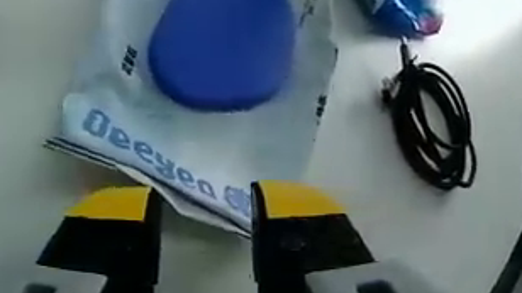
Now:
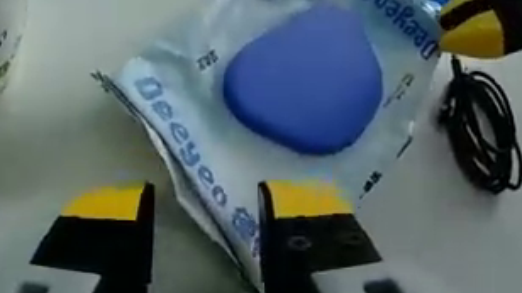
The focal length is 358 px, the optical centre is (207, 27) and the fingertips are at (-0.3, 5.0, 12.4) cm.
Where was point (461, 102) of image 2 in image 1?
[407, 88]
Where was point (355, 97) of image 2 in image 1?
[271, 37]
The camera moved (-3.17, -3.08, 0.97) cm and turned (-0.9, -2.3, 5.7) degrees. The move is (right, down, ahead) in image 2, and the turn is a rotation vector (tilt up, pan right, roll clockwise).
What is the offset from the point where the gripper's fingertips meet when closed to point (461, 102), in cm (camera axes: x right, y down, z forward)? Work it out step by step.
In image 1: (407, 88)
Lens distortion: too large to triangulate
Depth by eye ≈ 20.6 cm
Right of the camera ≈ 18.3 cm
Down from the camera ≈ 5.4 cm
Offset = (right, down, depth) - fingertips = (18.3, 5.4, 20.6) - (-0.3, 5.0, 12.4) = (18.6, 0.4, 8.2) cm
Is that point where the fingertips would close? no
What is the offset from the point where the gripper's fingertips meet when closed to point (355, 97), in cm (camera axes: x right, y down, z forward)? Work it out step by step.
In image 1: (271, 37)
Lens distortion: too large to triangulate
Depth by eye ≈ 17.7 cm
Right of the camera ≈ 7.9 cm
Down from the camera ≈ 3.7 cm
Offset = (right, down, depth) - fingertips = (7.9, 3.7, 17.7) - (-0.3, 5.0, 12.4) = (8.2, -1.3, 5.3) cm
Is that point where the fingertips would close? no
